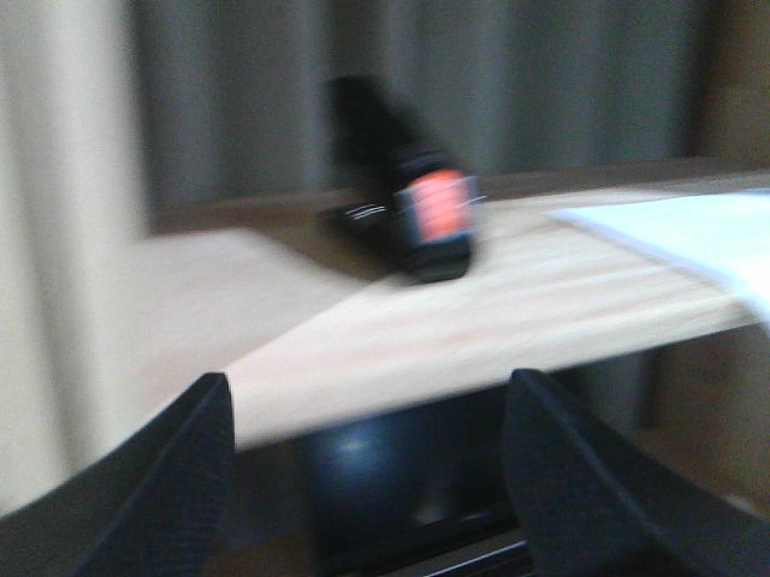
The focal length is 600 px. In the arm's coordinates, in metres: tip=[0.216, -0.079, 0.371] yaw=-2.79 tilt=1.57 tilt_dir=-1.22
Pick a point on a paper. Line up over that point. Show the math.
Paper: at (726, 253)
Spot straight below the gripper: (372, 564)
Offset right in the image: about 0.190 m
Offset up in the image: about 0.191 m
Image right, in the arm's axes = (cos(yaw), sin(yaw)) = (cos(-2.79), sin(-2.79)) = (-0.939, -0.344)
Image up, in the arm's axes = (-sin(yaw), cos(yaw)) = (0.344, -0.939)
Move = offset right * image right + offset up * image up = 0.190 * (-0.939, -0.344) + 0.191 * (0.344, -0.939) = (-0.113, -0.245) m
Goal = tip + move = (0.216, -0.079) + (-0.113, -0.245) = (0.103, -0.324) m
Distance to move = sqrt((-0.113)^2 + (-0.245)^2) = 0.270 m
Lined up before moving (within 0.02 m)? 0.270 >= 0.02, so no
